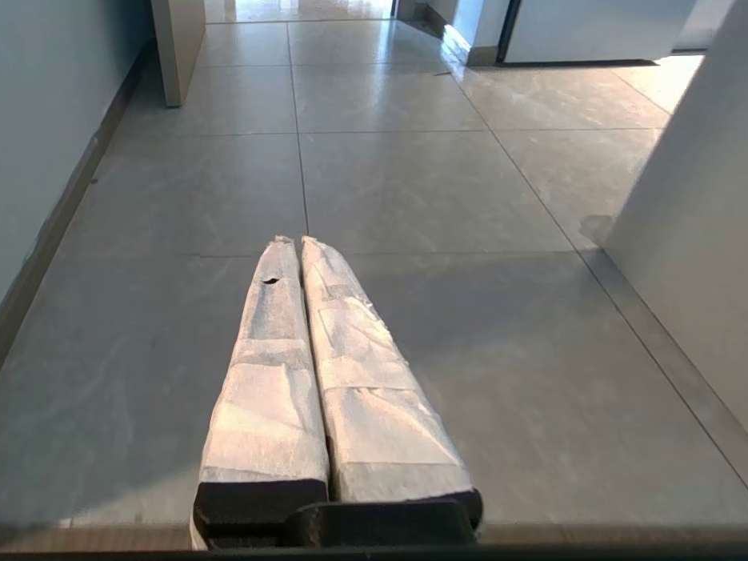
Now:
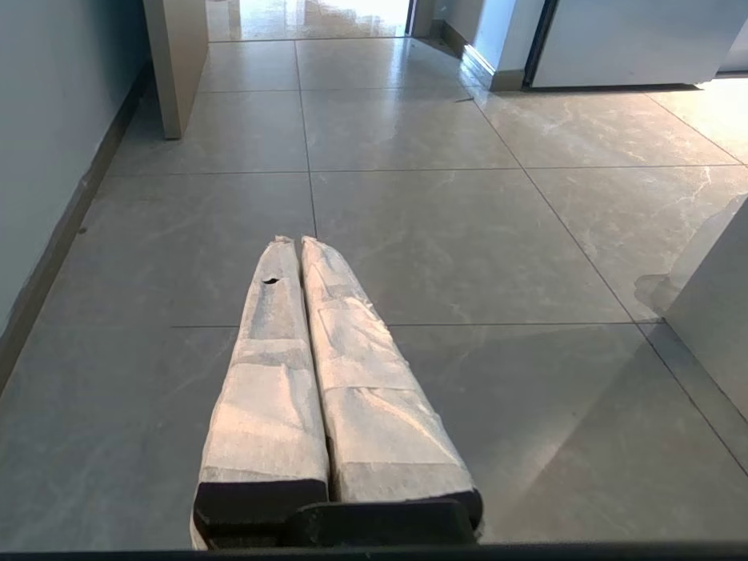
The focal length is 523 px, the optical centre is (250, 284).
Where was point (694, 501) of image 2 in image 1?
[610, 378]
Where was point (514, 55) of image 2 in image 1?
[487, 34]
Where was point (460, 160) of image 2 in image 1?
[435, 124]
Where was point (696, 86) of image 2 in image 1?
[654, 61]
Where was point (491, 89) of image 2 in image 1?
[467, 64]
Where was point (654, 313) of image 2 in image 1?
[594, 244]
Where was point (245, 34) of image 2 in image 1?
[240, 17]
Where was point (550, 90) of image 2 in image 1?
[521, 65]
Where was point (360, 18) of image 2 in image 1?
[349, 3]
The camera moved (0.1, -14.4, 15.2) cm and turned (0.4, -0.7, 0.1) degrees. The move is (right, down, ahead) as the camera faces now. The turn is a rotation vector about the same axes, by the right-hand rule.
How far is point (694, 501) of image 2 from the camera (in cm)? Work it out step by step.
Same point in image 1: (610, 378)
Lens distortion: small
Without the rotation = (610, 378) rotated by (-0.4, 0.7, -0.1) degrees = (620, 382)
Shift in y = 382 - 501 = -119 px
Pixels from centre = 382 - 284 = 98 px
Depth = (focal length * move down - pixels from centre * move ahead) / shift = (523 * (-14.4) - 98 * 15.2) / (-119) = (-7531.2 - 1489.6) / (-119) = -9020.8 / (-119) = 75.8 cm
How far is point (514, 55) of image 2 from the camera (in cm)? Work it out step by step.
Same point in image 1: (487, 34)
Lens distortion: small
Without the rotation = (487, 34) rotated by (-0.4, 0.7, -0.1) degrees = (494, 37)
Shift in x = 494 - 514 = -20 px
Pixels from centre = 494 - 250 = 244 px
Depth = (focal length * move right - pixels from centre * move ahead) / shift = (523 * 0.1 - 244 * 15.2) / (-20) = (52.3 - 3708.8) / (-20) = -3656.5 / (-20) = 182.8 cm
